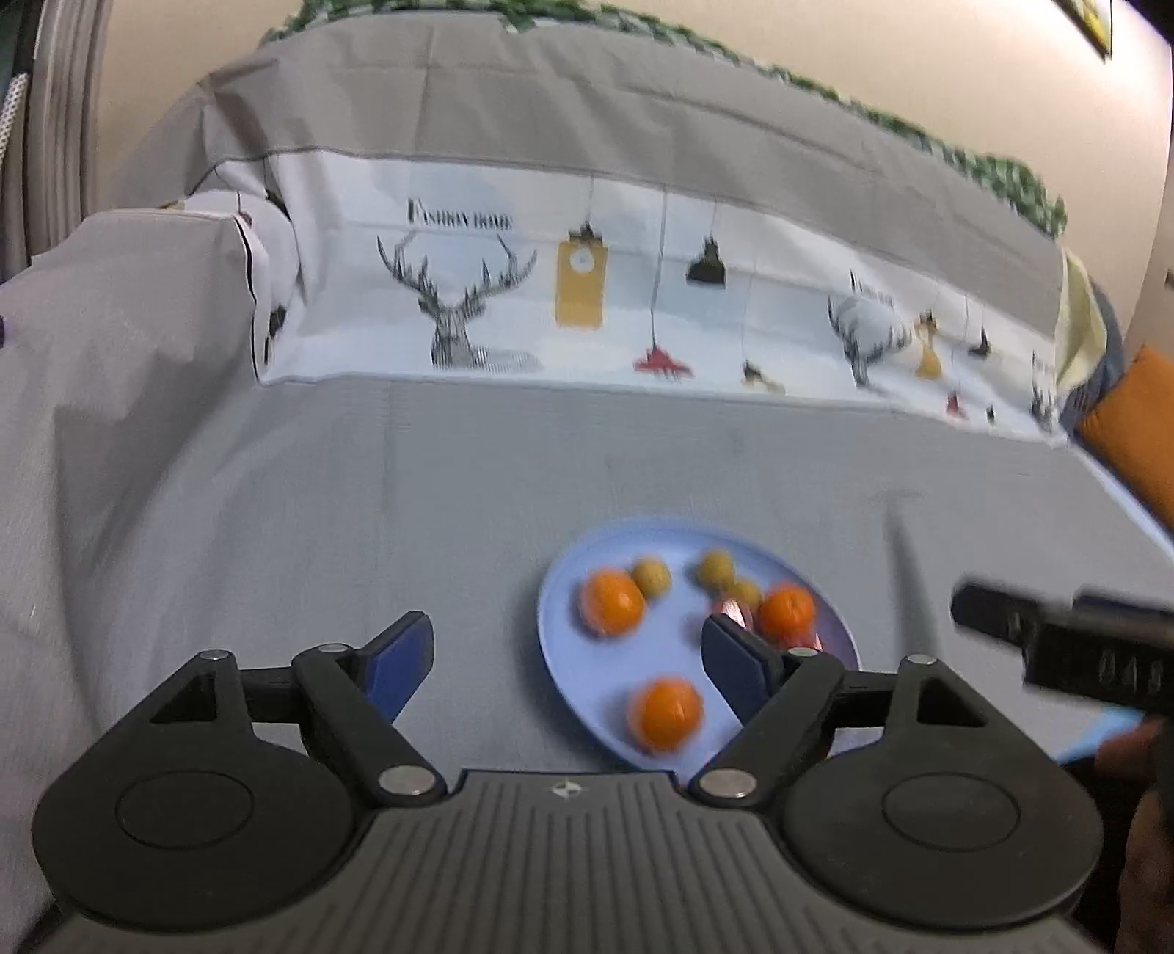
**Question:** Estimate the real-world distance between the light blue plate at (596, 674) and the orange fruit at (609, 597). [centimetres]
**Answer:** about 4.4 centimetres

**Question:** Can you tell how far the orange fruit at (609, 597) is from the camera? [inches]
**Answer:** about 12.0 inches

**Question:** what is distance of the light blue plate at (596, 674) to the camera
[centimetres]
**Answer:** about 28.9 centimetres

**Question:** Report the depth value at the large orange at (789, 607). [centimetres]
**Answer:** about 31.8 centimetres

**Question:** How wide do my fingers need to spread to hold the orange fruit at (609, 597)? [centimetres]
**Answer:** about 3.7 centimetres

